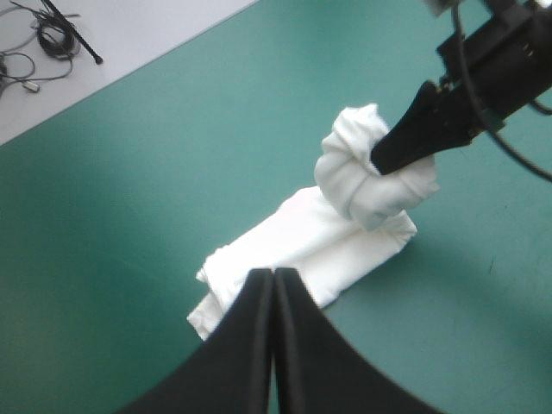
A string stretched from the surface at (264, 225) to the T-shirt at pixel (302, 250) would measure 5.5 cm.
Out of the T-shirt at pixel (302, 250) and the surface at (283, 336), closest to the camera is the surface at (283, 336).
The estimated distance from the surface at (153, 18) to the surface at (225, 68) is 160.1 cm.
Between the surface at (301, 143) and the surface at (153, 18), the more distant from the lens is the surface at (153, 18).
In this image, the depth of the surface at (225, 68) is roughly 63.3 cm.
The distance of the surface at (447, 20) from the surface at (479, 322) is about 43.1 cm.
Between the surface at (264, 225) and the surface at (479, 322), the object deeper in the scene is the surface at (264, 225).
